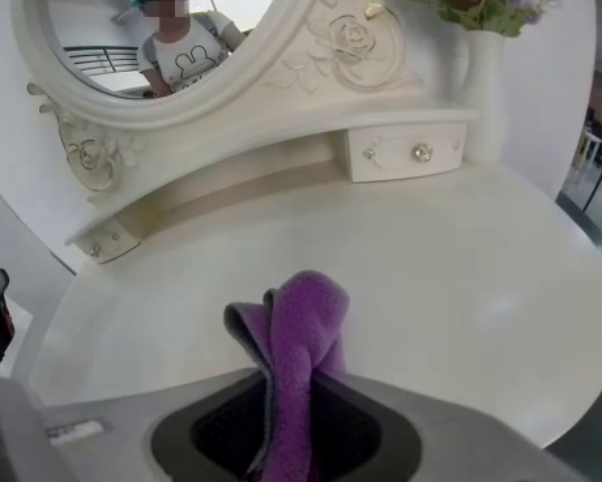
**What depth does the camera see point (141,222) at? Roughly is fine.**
0.32 m

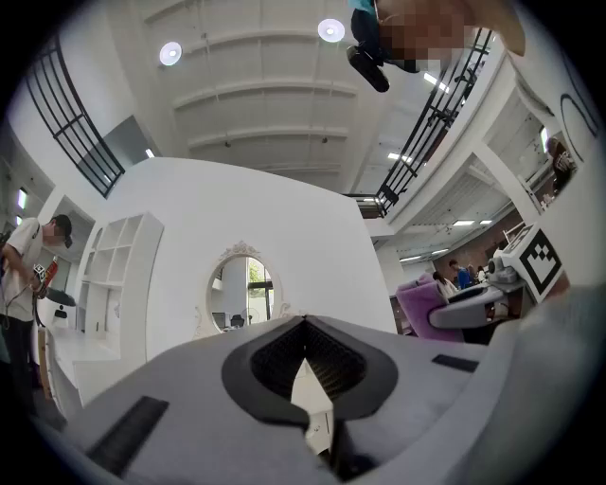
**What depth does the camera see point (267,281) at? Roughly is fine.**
0.96 m

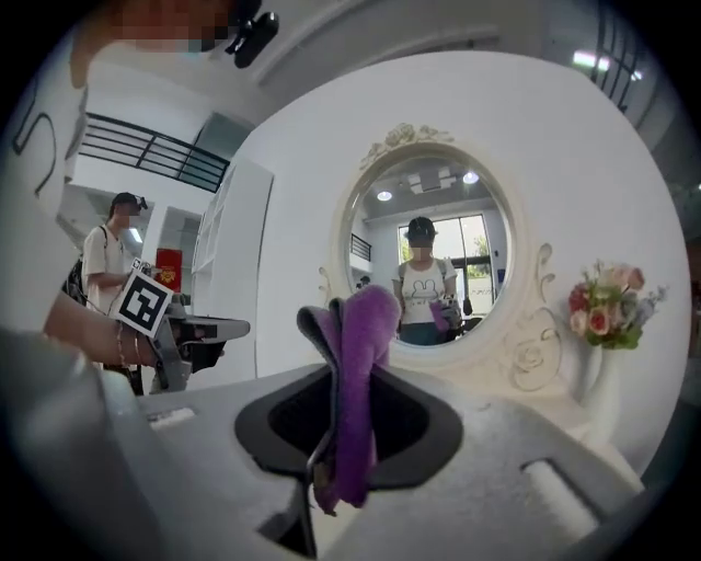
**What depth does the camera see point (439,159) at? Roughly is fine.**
0.41 m

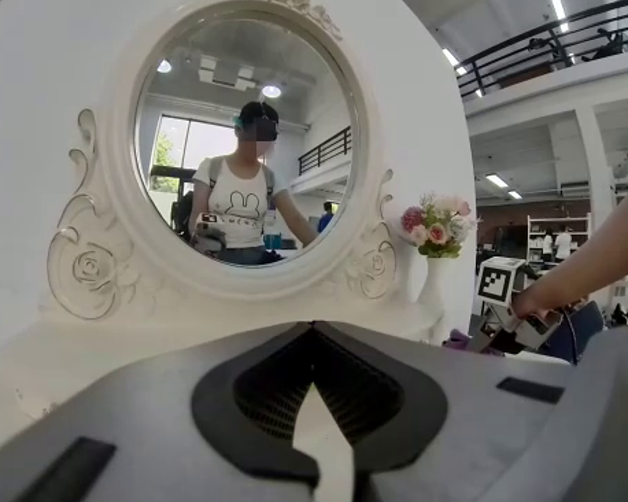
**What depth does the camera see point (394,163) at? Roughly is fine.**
0.48 m

